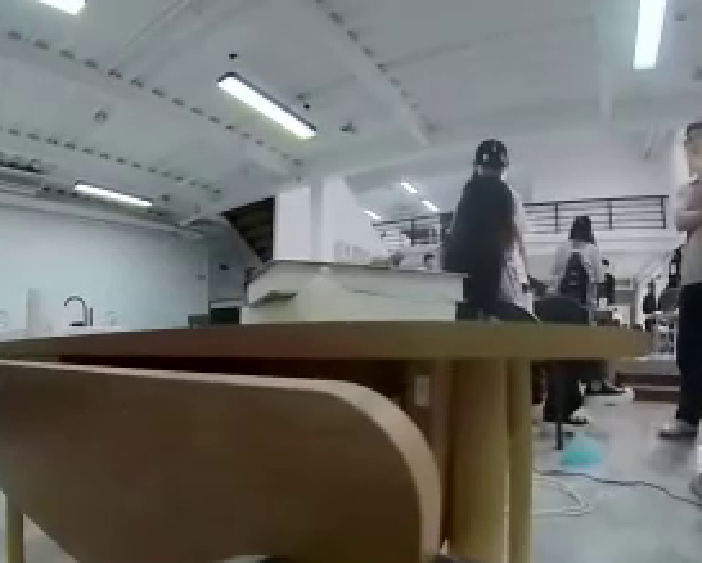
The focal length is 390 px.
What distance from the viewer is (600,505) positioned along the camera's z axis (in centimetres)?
84.4

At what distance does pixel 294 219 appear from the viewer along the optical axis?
19.163ft

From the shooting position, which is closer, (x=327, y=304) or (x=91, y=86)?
(x=327, y=304)

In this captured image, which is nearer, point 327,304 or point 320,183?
point 327,304

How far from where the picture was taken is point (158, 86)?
355.3cm

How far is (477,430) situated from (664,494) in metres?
1.210

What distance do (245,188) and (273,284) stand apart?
5894 millimetres

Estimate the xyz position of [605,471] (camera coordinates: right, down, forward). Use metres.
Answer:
(0.902, 0.629, 1.096)

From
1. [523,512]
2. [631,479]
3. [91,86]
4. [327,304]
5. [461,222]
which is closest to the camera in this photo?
[327,304]

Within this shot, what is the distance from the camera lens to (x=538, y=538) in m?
0.707

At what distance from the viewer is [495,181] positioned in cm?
149.5

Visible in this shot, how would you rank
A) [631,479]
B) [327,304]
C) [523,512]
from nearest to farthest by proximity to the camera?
[327,304], [523,512], [631,479]

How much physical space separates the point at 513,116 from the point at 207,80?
122.12 inches

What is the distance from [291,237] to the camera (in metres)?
5.770

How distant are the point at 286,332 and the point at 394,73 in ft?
12.972

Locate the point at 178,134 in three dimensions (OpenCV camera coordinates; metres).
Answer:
(-2.006, -1.783, 4.433)

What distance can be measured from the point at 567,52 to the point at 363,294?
3780 mm

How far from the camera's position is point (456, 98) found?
3916 millimetres

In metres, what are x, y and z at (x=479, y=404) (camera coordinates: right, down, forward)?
(0.071, 0.066, 0.199)

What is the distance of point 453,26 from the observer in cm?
292.3

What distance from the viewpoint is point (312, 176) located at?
209.31 inches

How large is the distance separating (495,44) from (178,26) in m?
2.530

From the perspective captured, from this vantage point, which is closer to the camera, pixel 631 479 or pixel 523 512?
pixel 523 512
